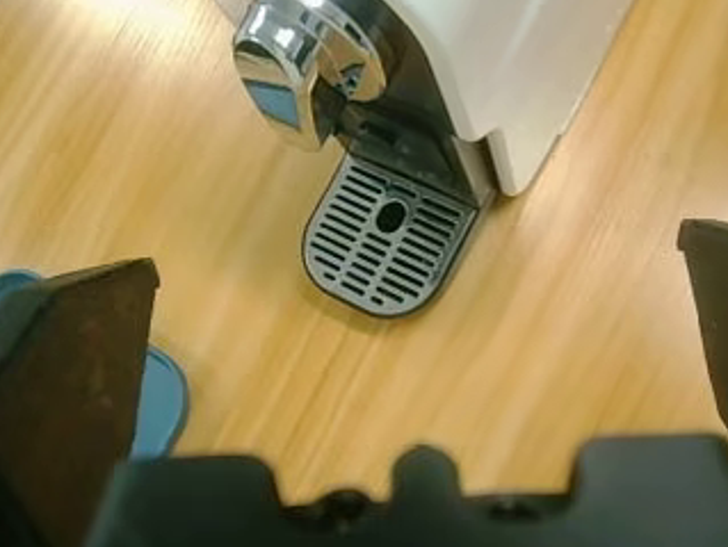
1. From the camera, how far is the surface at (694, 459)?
The camera is 53 mm from the surface at (694, 459).
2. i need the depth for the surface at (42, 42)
It's roughly 502 mm from the lens.
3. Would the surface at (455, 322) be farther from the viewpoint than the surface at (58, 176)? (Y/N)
N
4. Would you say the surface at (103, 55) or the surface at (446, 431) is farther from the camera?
Looks like the surface at (103, 55).
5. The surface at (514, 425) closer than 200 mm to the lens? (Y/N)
N
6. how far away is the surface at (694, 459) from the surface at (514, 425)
Roughly 301 mm.
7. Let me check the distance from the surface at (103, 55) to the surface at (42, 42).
~54 mm
